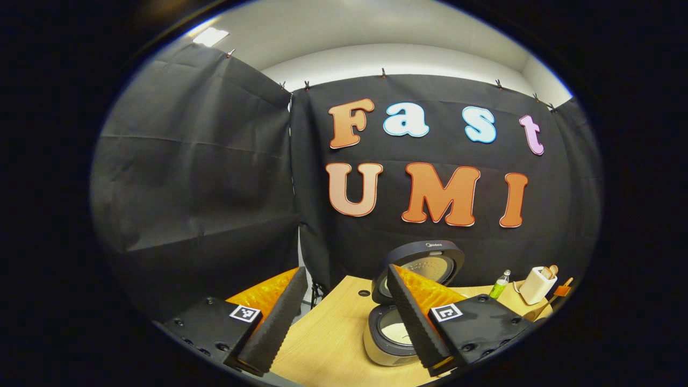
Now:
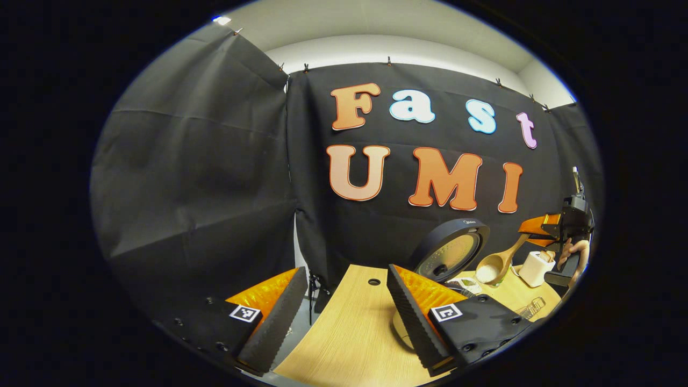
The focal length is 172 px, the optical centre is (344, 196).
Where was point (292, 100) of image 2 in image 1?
[295, 119]
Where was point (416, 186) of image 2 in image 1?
[409, 202]
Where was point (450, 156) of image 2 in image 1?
[445, 170]
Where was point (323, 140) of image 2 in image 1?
[323, 157]
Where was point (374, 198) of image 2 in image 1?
[369, 214]
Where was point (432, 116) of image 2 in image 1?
[426, 129]
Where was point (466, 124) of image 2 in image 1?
[462, 134]
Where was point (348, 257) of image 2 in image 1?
[348, 268]
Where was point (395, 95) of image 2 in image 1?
[389, 110]
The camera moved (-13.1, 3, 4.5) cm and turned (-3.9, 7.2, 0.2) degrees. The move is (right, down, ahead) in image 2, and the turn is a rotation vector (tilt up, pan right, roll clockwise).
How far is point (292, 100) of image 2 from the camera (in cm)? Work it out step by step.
Match in image 1: (295, 119)
Lens distortion: too large to triangulate
Depth by eye: about 89.5 cm
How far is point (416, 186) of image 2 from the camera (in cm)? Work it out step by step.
Match in image 1: (409, 202)
Lens distortion: small
Corrected for the turn = (409, 202) rotated by (3.9, -7.2, -0.2) degrees = (385, 190)
Shift in x = 385 - 416 = -31 px
Pixels from centre = 385 - 344 = 41 px
Depth = (focal length * move right - pixels from centre * move ahead) / shift = (172 * (-13.1) - 41 * 4.5) / (-31) = (-2253.2 - 184.5) / (-31) = -2437.7 / (-31) = 78.6 cm
